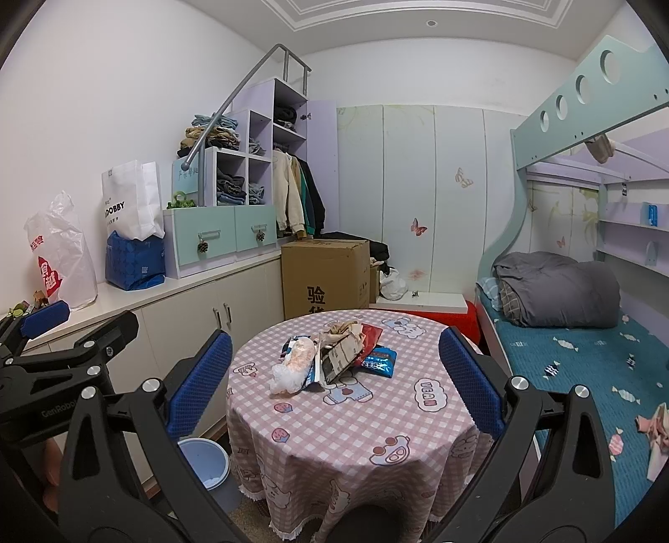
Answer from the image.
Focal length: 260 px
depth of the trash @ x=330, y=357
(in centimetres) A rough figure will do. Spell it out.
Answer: Forty-eight centimetres.
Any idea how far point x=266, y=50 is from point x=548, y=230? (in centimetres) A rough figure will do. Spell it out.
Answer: Two hundred eighty-four centimetres.
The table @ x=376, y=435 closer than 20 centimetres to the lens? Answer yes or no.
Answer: No.
